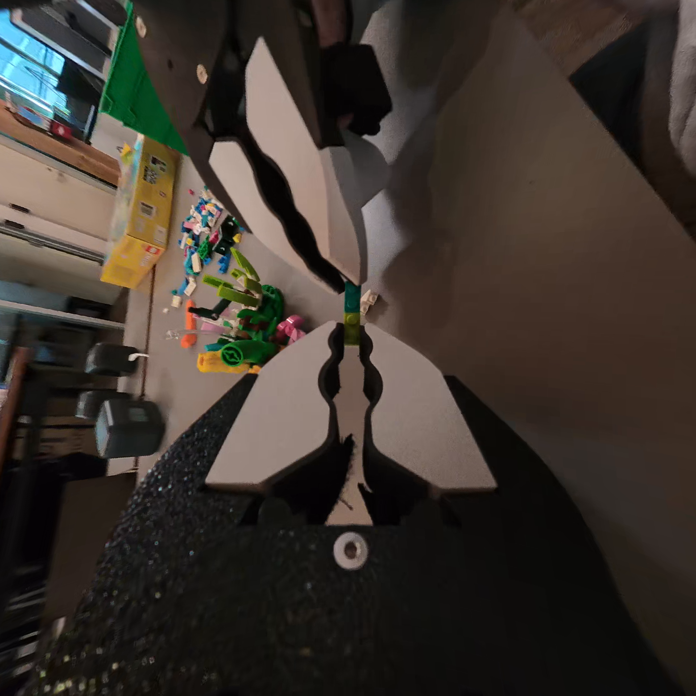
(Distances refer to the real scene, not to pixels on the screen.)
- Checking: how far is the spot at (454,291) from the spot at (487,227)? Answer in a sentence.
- The vector from the spot at (454,291) to the spot at (487,227) has a length of 3.5 centimetres.
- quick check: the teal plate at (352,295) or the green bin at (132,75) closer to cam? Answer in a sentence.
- Between the green bin at (132,75) and the teal plate at (352,295), the nearer to the camera turns out to be the teal plate.
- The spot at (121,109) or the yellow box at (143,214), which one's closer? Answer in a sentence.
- Of the yellow box at (143,214) and the spot at (121,109), the shallower in depth is the spot at (121,109).
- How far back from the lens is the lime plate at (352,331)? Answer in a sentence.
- From the lens, the lime plate at (352,331) is about 14.2 centimetres away.
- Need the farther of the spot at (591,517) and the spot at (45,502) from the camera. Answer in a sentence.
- Of the two, the spot at (591,517) and the spot at (45,502), the farther is the spot at (45,502).
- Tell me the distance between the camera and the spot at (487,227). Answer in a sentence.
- In camera coordinates, the spot at (487,227) has a depth of 14.8 centimetres.
